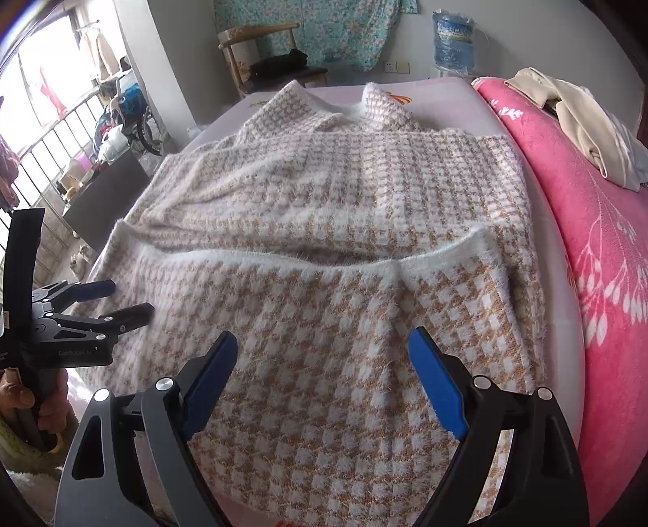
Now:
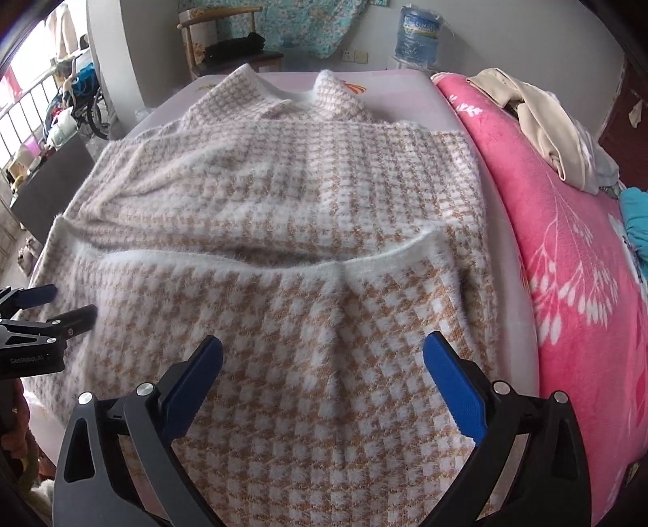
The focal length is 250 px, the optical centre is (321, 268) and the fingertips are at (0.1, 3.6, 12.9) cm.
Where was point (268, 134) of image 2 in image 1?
[324, 146]
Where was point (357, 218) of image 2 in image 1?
[411, 220]
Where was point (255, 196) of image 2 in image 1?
[316, 201]
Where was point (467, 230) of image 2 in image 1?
[514, 229]
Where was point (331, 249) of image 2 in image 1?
[388, 248]
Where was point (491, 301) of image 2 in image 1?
[538, 298]
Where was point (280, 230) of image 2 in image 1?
[341, 230]
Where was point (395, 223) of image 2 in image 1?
[446, 224]
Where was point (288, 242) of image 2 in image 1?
[348, 242]
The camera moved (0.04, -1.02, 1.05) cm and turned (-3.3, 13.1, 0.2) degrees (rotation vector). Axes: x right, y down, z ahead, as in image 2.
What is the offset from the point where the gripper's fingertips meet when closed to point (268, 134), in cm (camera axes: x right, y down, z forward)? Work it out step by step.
In image 1: (324, 146)
Lens distortion: too large to triangulate
Estimated depth ≈ 21.2 cm
Right of the camera ≈ -5.1 cm
Down from the camera ≈ -12.9 cm
Offset = (right, down, depth) - fingertips = (-5.1, -12.9, 21.2) - (0.1, 3.6, 12.9) = (-5.2, -16.5, 8.3) cm
If I closed now, would that point be between the fingertips? no
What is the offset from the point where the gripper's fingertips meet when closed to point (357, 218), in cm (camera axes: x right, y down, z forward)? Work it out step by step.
In image 1: (411, 220)
Lens distortion: too large to triangulate
Estimated depth ≈ 15.5 cm
Right of the camera = (x - centre x) * depth / focal length = (357 - 321) * 15.5 / 250 = 2.2 cm
Down from the camera = (y - centre y) * depth / focal length = (218 - 268) * 15.5 / 250 = -3.1 cm
Offset = (right, down, depth) - fingertips = (2.2, -3.1, 15.5) - (0.1, 3.6, 12.9) = (2.1, -6.7, 2.6) cm
If I closed now, would that point be between the fingertips? no
